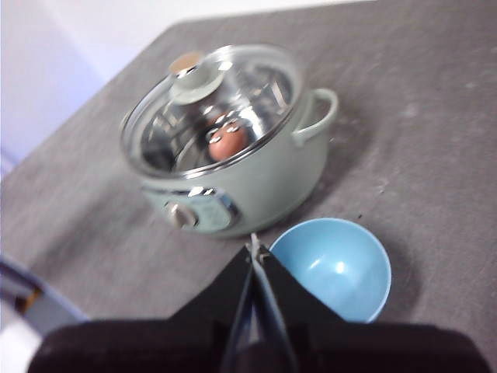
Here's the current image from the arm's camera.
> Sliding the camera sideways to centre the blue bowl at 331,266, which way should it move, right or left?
right
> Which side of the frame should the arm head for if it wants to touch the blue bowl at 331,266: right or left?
right
